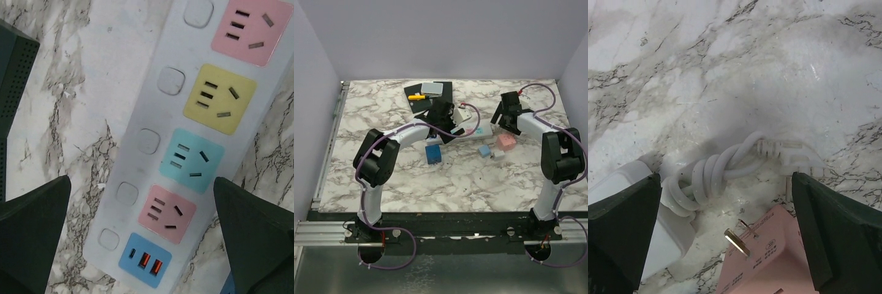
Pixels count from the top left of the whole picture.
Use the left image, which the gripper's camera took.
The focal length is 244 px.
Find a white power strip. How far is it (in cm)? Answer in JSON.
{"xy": [157, 155], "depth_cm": 16.3}
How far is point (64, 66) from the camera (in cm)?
21.0
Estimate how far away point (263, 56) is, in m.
0.13
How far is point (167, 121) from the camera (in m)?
0.16
